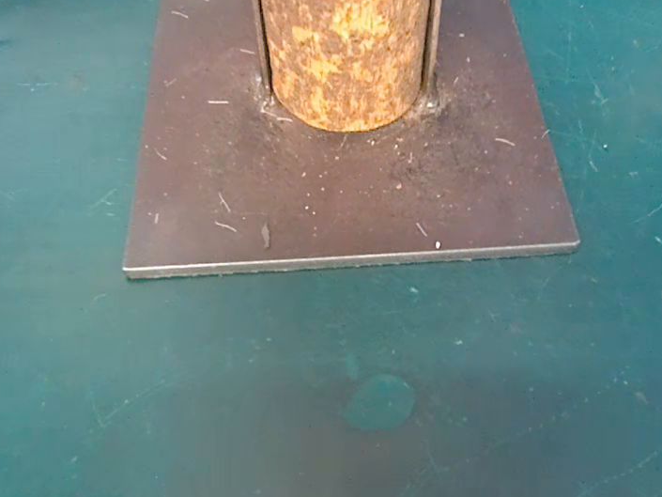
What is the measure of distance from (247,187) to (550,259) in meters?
0.107

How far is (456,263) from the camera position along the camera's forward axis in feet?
0.693

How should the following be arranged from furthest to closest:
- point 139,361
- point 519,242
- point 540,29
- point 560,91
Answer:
point 540,29, point 560,91, point 519,242, point 139,361

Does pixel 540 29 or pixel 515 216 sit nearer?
pixel 515 216

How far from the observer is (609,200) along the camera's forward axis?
22.7 cm

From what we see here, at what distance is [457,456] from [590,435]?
0.130ft

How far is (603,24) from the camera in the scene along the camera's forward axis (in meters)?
0.281

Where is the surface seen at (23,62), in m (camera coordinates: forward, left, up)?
(0.263, 0.123, 0.069)

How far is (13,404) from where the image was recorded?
183 mm

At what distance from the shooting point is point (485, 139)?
0.240 metres

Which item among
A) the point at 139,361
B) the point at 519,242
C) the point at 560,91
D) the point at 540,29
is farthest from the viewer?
the point at 540,29

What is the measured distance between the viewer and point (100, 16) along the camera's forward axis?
0.916 ft

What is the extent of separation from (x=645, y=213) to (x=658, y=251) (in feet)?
0.050

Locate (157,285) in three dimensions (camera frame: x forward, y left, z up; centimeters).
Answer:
(20.5, 5.6, -1.1)

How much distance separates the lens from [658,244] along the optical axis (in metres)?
0.216

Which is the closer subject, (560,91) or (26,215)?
(26,215)

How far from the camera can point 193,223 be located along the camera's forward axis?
217mm

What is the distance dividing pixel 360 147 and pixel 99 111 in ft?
0.331

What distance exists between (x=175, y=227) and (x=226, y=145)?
0.126ft

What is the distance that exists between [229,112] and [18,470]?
5.34 inches

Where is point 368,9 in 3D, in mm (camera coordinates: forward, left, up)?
(197, -12, 68)

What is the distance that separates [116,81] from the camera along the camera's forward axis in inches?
10.14

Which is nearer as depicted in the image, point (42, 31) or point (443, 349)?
point (443, 349)
